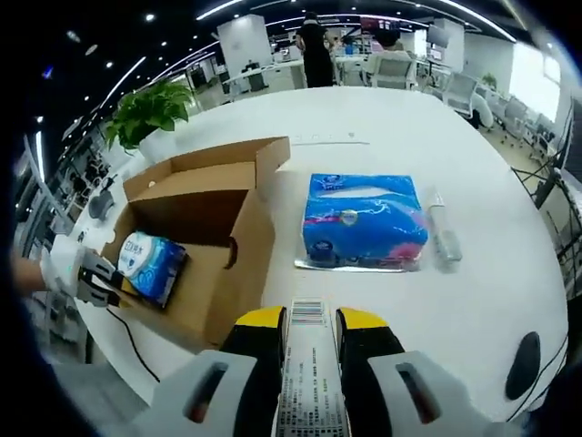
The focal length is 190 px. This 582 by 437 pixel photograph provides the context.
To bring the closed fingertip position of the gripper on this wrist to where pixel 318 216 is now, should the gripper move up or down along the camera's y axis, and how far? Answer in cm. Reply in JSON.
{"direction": "up", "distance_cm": 6.2}

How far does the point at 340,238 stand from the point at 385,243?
47 mm

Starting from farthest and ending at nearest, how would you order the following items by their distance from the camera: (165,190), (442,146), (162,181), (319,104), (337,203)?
(319,104) → (442,146) → (162,181) → (165,190) → (337,203)

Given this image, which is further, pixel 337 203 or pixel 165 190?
pixel 165 190

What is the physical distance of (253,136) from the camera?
0.479 m

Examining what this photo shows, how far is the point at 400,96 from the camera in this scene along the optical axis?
606 millimetres

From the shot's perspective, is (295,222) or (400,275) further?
(295,222)

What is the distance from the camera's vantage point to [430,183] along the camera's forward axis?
0.280m

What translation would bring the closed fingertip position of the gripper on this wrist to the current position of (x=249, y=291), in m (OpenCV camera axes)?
(-0.067, 0.013, 0.048)

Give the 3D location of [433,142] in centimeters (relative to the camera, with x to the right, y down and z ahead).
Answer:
(31.3, -19.6, 36.2)

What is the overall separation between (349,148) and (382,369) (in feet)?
1.262

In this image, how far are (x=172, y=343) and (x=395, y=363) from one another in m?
0.269

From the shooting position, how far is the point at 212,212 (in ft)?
0.742

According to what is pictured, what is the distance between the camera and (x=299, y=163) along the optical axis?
35.8 centimetres

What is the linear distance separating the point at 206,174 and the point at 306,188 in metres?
0.172

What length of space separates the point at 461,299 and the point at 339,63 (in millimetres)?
3078

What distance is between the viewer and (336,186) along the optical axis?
212 millimetres

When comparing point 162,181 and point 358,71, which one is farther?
point 358,71

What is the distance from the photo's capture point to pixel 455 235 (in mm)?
183

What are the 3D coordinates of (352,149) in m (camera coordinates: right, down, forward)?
(0.096, -0.150, 0.365)

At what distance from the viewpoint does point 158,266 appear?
199 millimetres

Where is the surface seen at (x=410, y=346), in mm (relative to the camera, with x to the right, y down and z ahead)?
(109, 128, 146)

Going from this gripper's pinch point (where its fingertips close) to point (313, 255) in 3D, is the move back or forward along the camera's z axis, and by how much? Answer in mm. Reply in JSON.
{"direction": "forward", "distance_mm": 88}

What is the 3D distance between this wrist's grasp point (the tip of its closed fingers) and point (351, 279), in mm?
89

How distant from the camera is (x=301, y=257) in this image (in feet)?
0.759

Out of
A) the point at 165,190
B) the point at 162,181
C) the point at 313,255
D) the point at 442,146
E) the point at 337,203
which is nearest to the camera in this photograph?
the point at 337,203

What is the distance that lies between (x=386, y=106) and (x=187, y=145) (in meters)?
0.727
